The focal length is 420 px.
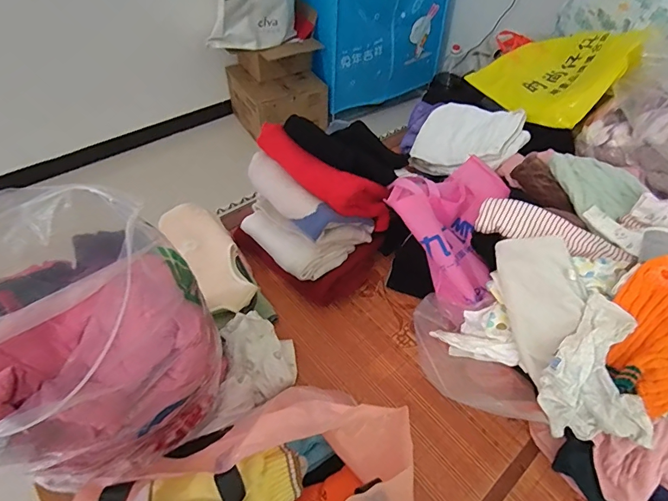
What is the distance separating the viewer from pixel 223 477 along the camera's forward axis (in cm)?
49.8

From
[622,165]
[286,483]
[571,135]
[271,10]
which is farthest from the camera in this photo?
[271,10]

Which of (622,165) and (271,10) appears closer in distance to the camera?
(622,165)

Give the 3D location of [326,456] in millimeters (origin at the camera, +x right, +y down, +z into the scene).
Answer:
(-9, 308, 635)

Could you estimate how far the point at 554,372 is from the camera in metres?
0.645

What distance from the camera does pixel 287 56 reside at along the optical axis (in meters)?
1.837

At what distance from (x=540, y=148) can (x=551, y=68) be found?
34.0 centimetres

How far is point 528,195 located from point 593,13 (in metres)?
0.825

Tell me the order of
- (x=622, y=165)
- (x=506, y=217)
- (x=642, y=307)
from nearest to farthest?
(x=642, y=307) → (x=506, y=217) → (x=622, y=165)

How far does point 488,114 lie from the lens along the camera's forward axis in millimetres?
1148

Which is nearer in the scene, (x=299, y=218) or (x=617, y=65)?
(x=299, y=218)

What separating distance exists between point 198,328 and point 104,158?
1742 mm

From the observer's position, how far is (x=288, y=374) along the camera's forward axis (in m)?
0.800

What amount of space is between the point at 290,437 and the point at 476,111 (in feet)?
3.293

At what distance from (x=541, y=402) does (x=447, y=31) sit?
6.577 ft

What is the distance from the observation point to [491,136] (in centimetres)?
111.7

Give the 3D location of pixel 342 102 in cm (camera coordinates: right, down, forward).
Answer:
(4.9, -72.3, 205.9)

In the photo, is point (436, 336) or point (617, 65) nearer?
point (436, 336)

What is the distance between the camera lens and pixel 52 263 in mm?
934

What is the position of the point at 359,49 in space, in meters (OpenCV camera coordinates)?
(0.121, -0.912, 1.909)

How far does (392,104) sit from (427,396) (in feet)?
6.069

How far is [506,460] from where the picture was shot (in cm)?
74.9

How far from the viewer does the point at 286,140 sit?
2.945 ft
